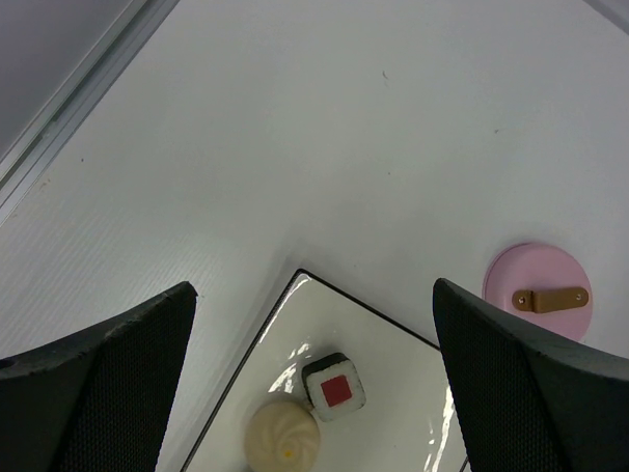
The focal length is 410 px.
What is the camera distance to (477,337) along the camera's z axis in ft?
0.346

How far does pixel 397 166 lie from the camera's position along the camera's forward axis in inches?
15.31

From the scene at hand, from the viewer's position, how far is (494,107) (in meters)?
0.419

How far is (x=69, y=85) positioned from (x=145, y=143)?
82 mm

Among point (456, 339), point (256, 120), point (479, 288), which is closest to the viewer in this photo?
point (456, 339)

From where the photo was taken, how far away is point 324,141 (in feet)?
1.239

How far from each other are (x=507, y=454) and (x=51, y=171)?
0.365m

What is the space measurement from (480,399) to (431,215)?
0.984 feet

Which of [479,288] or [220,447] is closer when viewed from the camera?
[220,447]

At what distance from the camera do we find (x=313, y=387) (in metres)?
0.318

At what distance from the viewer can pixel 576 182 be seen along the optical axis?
1.402 feet

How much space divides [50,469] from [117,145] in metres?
0.317

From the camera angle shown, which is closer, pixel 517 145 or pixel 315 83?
pixel 315 83

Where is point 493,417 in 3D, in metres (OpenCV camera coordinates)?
(0.043, 0.044, 0.097)

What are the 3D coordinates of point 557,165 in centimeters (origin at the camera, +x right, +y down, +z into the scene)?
(25.6, -7.4, 42.5)

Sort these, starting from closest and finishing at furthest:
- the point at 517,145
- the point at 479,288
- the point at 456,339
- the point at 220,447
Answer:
the point at 456,339 < the point at 220,447 < the point at 479,288 < the point at 517,145

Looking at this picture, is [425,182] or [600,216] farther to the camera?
[600,216]

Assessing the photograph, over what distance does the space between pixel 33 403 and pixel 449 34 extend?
1.525ft

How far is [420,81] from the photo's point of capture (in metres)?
0.406

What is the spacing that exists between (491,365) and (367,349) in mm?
262

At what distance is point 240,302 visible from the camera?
34.4 cm

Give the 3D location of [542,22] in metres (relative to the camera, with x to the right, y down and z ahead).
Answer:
(0.251, -0.236, 0.445)

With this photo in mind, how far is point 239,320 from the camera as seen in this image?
34.2 cm
